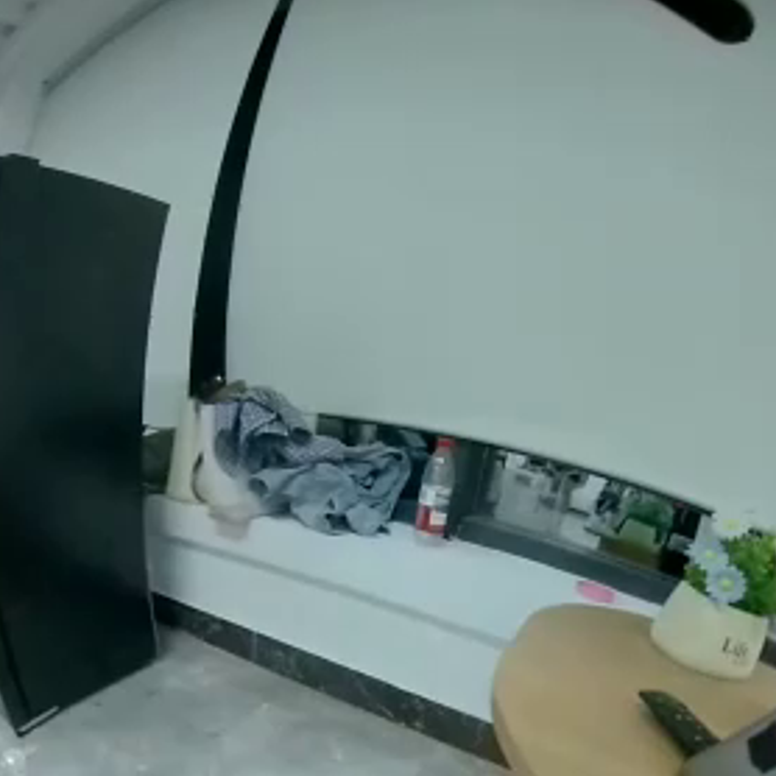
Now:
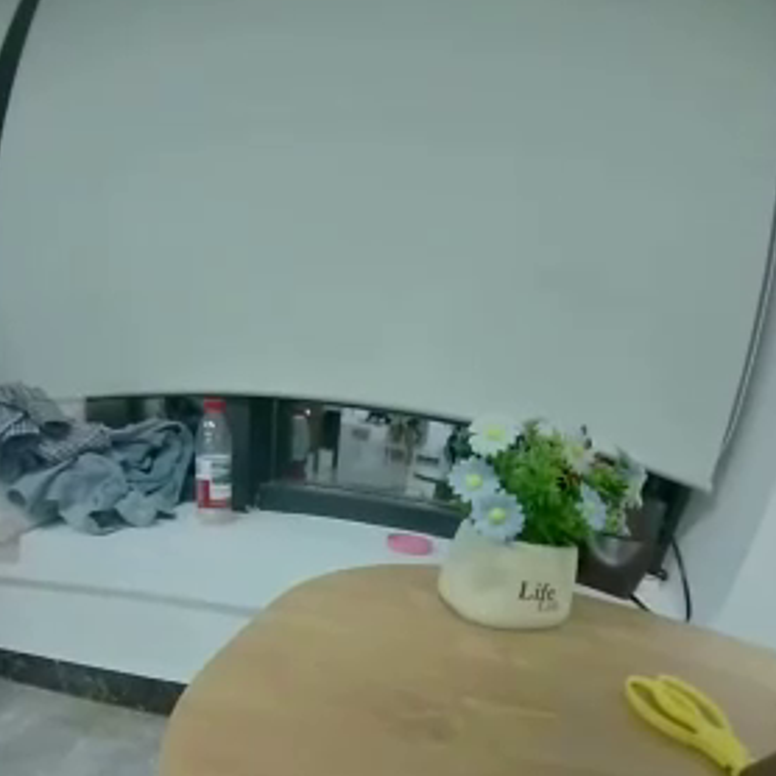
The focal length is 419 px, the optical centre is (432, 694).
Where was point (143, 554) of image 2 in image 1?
[364, 558]
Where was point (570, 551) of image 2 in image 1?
[765, 619]
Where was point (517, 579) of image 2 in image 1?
[720, 635]
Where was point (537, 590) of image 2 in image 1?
[736, 646]
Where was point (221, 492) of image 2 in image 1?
[439, 519]
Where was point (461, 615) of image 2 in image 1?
[673, 659]
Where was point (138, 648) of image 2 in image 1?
[336, 638]
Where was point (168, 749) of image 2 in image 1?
[504, 700]
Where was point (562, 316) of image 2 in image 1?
[757, 410]
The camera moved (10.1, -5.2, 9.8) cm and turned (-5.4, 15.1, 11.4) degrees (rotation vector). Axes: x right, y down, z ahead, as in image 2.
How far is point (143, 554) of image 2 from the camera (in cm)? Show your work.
Match in image 1: (364, 558)
Lens distortion: too large to triangulate
Depth by eye ≈ 63.6 cm
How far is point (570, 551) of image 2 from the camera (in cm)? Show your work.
Match in image 1: (765, 619)
Lens distortion: too large to triangulate
Depth by eye ≈ 35.1 cm
